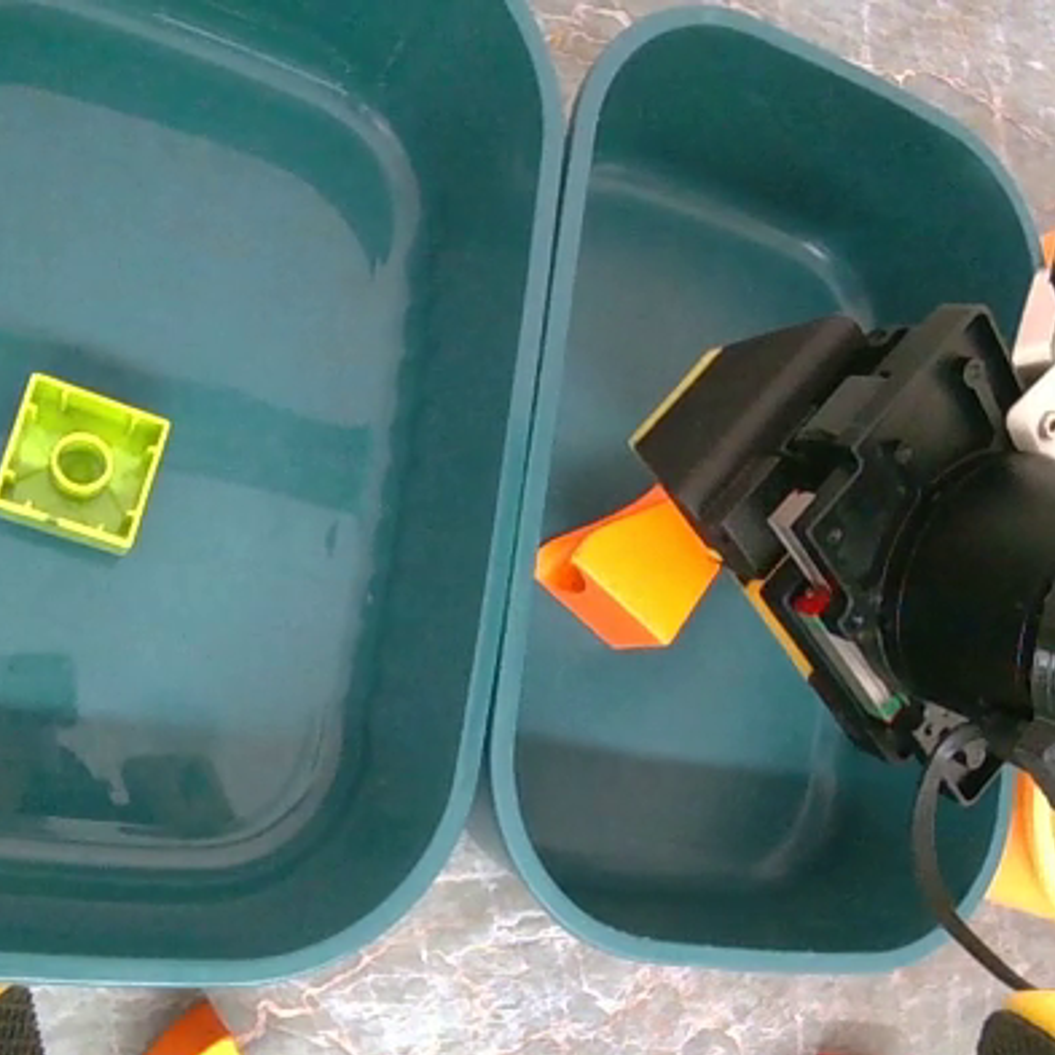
sensor-to-yellow-green lego at column 81, row 457 distance: 249 mm
width across the yellow-green lego at column 81, row 457: 32 mm
